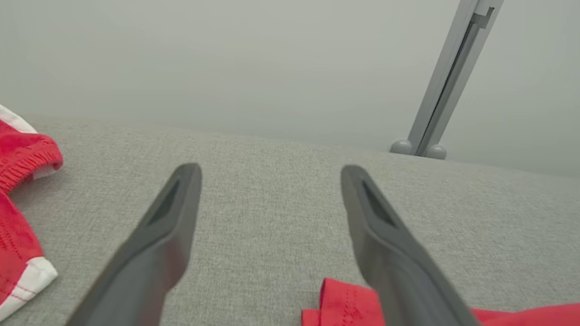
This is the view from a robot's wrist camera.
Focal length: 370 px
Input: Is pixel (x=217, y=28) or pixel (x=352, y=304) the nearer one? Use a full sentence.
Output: Pixel (x=217, y=28) and pixel (x=352, y=304) differ in depth, and the closer of them is pixel (x=352, y=304).
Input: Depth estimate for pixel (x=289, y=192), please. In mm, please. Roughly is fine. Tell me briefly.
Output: The picture puts pixel (x=289, y=192) at a depth of 316 mm.
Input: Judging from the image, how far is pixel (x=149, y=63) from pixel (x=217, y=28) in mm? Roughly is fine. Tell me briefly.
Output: As the crow flies, pixel (x=149, y=63) to pixel (x=217, y=28) is 139 mm.
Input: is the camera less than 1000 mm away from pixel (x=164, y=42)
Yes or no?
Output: Yes
